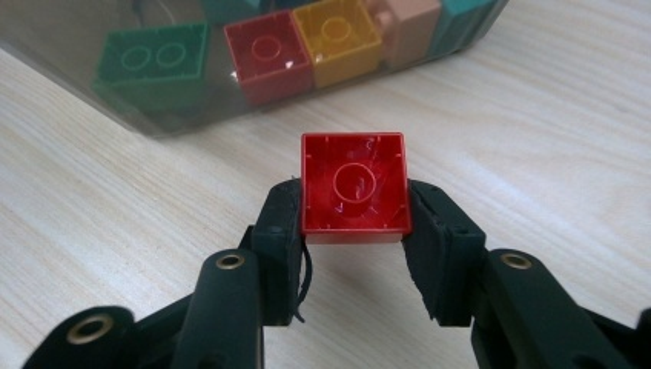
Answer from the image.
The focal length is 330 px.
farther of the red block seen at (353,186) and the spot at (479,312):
the red block seen at (353,186)
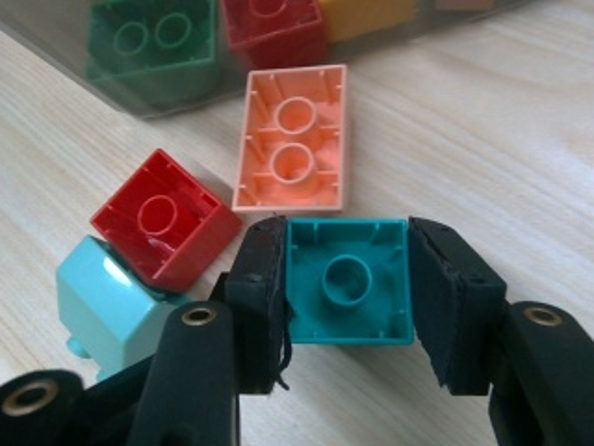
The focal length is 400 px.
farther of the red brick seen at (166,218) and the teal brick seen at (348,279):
the red brick
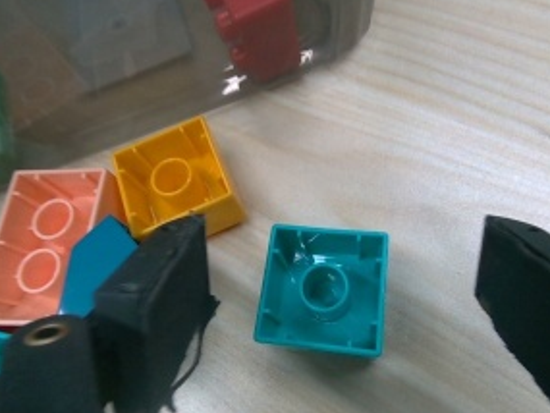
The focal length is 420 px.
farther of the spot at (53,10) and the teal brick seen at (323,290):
the spot at (53,10)
